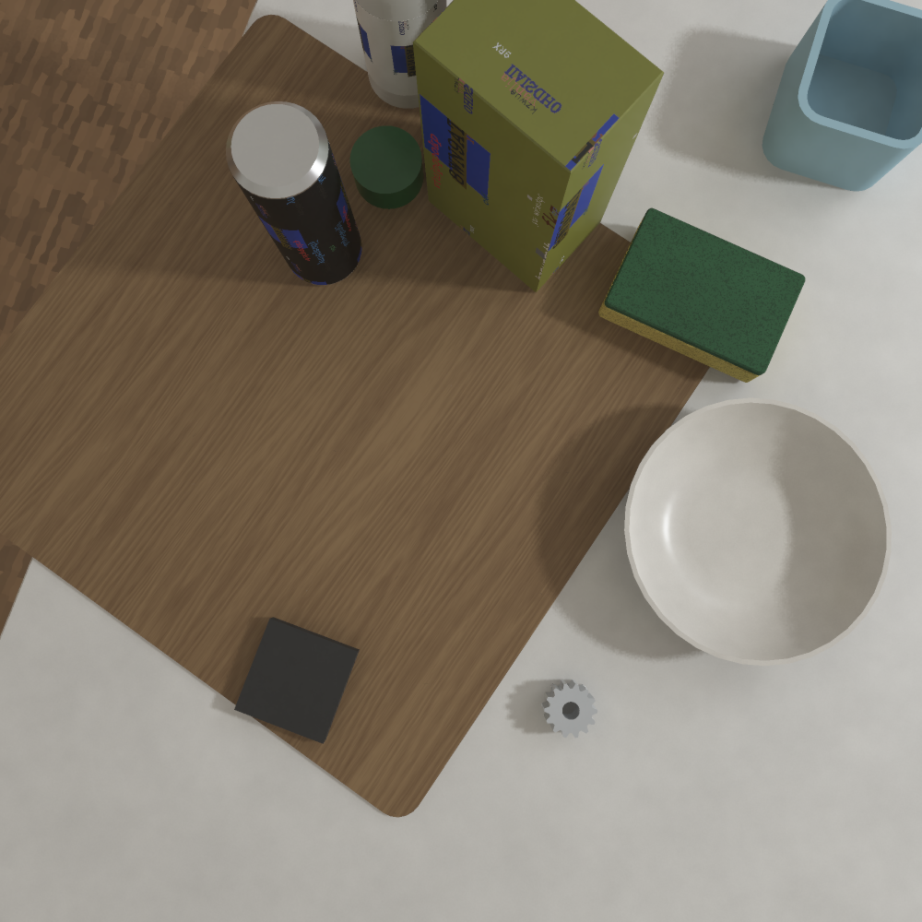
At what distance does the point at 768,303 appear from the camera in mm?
471

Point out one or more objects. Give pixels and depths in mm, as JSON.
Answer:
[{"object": "cylinder", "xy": [387, 167], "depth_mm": 488}, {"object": "sponge", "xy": [702, 296], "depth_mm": 471}]

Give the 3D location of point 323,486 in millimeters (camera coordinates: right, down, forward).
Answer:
(-92, 17, 486)

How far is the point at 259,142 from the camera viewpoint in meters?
0.37

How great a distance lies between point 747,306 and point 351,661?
0.34 metres

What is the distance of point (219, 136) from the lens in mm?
514

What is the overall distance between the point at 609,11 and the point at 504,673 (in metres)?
0.47

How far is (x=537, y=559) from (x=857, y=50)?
417mm

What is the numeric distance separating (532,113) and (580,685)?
1.109 feet

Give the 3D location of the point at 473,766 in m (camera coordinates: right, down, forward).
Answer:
(0.008, 0.196, 0.468)

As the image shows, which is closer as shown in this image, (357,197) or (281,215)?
(281,215)

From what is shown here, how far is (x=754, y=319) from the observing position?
1.541 feet

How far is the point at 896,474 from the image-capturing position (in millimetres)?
488

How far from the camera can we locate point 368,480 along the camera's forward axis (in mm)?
486

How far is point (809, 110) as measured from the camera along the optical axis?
459 millimetres

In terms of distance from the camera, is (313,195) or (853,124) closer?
(313,195)

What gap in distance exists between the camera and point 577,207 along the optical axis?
0.41 metres
